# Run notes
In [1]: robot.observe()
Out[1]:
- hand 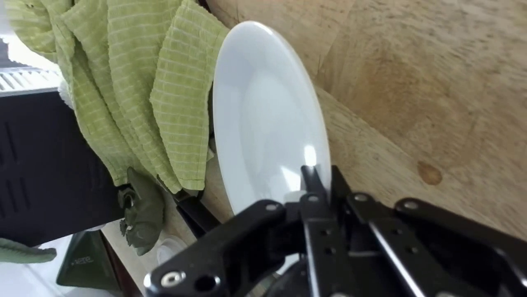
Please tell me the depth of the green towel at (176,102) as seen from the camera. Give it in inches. Somewhere near 12.0 inches.
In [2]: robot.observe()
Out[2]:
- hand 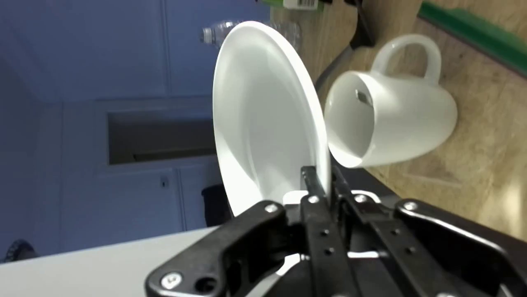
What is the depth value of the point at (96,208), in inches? I'd say 100.5 inches.
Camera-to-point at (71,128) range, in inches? It's roughly 108.2 inches from the lens.
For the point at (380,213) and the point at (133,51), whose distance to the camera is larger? The point at (133,51), I'd say.
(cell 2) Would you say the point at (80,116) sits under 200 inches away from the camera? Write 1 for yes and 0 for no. 1
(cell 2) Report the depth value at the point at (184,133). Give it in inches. The camera is 131.9 inches from the point at (184,133).
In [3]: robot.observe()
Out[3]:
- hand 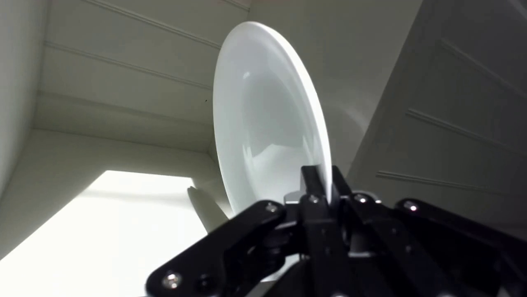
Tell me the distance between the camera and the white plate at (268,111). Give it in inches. About 9.3 inches from the camera.
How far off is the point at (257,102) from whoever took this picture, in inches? 9.6 inches.
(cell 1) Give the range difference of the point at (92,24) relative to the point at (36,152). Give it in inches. That's about -2.5 inches.
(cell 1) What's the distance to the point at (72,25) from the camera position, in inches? 11.4 inches, roughly.
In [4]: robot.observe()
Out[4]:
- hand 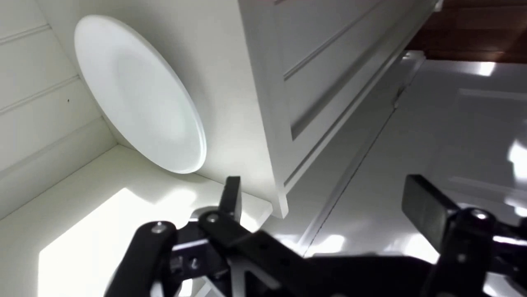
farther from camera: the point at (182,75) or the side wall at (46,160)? The side wall at (46,160), it's more distant.
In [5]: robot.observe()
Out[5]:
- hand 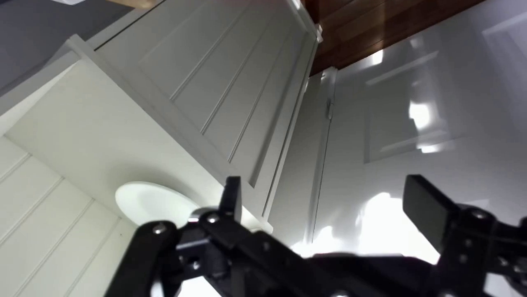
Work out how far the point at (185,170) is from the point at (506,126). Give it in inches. Straight line: 25.7 inches.
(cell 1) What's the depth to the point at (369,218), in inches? The point at (369,218) sits about 4.3 inches away.
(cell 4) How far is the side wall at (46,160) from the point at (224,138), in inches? Best guess: 10.4 inches.
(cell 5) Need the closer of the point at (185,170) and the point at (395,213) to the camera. The nearer one is the point at (185,170).
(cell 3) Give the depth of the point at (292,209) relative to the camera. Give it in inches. 5.1 inches.
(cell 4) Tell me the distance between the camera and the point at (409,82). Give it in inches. Roughly 35.8 inches from the viewpoint.
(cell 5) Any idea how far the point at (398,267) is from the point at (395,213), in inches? Close to 24.3 inches.
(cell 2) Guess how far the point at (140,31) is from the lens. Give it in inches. 83.8 inches or so.
